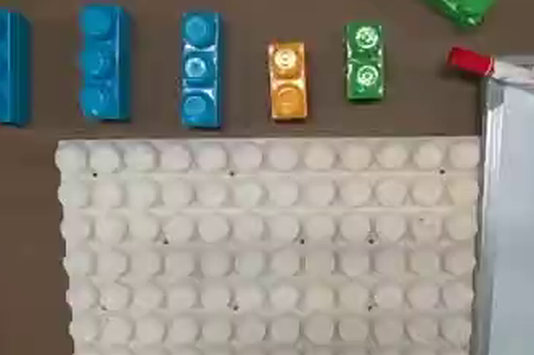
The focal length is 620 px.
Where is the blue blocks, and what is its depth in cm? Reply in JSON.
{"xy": [98, 65], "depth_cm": 51.6}
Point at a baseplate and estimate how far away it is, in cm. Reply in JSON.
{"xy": [266, 281], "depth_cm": 56.9}
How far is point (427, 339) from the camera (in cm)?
57.3
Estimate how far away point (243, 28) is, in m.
0.559
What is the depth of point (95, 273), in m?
0.573
